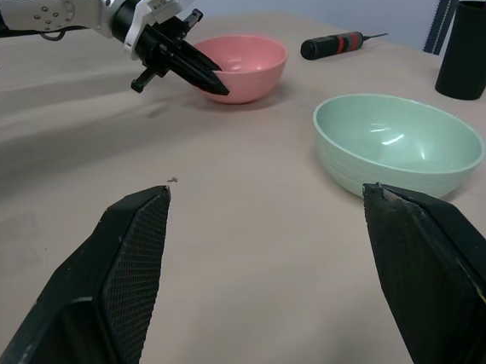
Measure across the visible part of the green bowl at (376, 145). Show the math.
Actual size: about 12.1 cm
Edges: (316, 144), (484, 147)
Size in pixels = sqrt((484 - 316)^2 + (147 - 144)^2) = 168 px
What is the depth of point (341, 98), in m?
0.312
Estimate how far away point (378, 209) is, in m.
0.091
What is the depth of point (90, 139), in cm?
35.0
